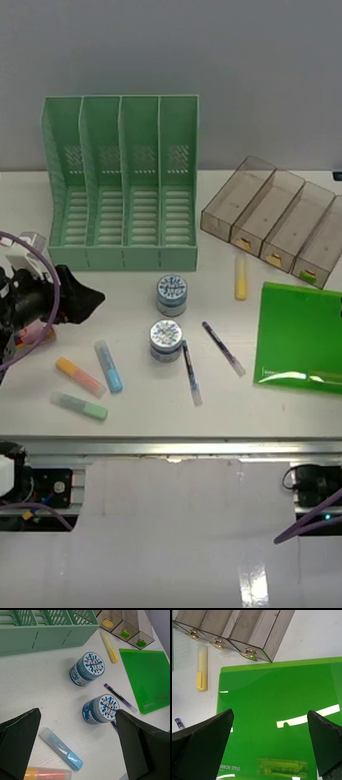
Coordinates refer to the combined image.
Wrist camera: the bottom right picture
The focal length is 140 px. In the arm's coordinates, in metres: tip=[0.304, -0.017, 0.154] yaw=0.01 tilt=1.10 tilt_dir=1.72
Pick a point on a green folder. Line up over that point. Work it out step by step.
Green folder: pixel (293, 688)
Where the gripper would land: (291, 718)
Gap right in the image: about 0.007 m
Gap up in the image: about 0.060 m
Image right, in the arm's axes = (cos(yaw), sin(yaw)) = (cos(0.01), sin(0.01)) = (1.000, 0.010)
Image up, in the arm's axes = (-sin(yaw), cos(yaw)) = (-0.010, 1.000)
Move = gap right * image right + gap up * image up = 0.007 * (1.000, 0.010) + 0.060 * (-0.010, 1.000) = (0.006, 0.060) m
Target = tip + move = (0.304, -0.017) + (0.006, 0.060) = (0.310, 0.043) m
Distance to move = sqrt(0.006^2 + 0.060^2) = 0.060 m
Lined up before moving (within 0.02 m)? 0.060 >= 0.02, so no
